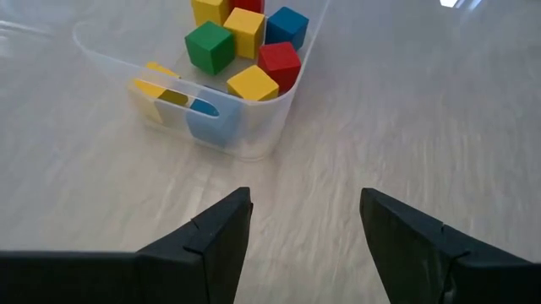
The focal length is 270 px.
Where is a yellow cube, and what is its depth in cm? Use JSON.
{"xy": [245, 24], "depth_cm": 24.3}
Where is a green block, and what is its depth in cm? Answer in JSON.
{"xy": [209, 41], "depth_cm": 22.8}
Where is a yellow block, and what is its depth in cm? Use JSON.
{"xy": [250, 84], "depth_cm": 20.8}
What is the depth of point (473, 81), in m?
0.282
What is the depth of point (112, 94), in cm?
23.7
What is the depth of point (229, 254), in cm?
7.9
